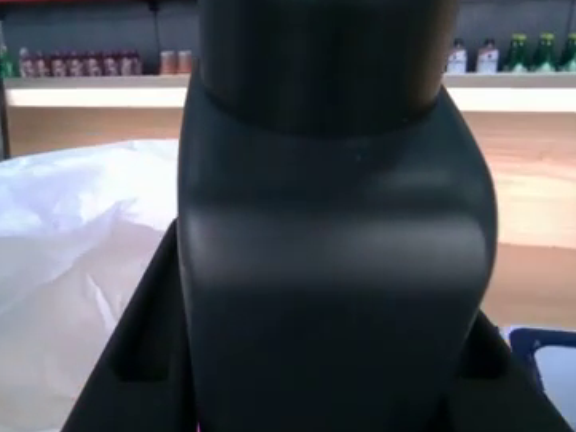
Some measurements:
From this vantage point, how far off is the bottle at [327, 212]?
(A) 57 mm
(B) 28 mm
A
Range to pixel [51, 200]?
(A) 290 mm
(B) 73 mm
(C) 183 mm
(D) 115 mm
A
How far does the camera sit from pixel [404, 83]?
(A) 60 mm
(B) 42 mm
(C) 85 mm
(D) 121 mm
A
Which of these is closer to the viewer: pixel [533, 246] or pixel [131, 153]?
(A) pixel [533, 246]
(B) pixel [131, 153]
B
